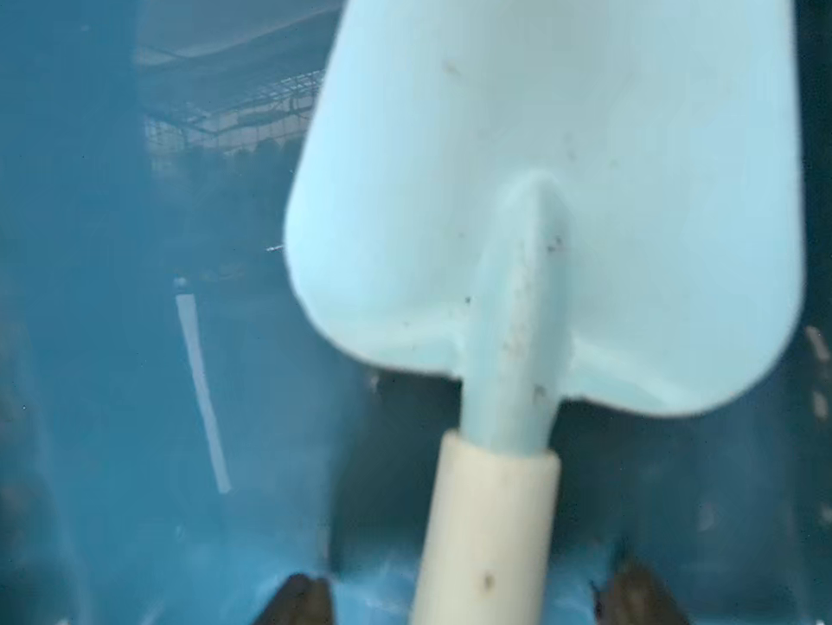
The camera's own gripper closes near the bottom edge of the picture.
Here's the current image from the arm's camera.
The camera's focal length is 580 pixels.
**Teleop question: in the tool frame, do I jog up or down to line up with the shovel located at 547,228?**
up

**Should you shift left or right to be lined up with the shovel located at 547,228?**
right

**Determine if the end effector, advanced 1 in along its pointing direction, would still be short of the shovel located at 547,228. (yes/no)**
no

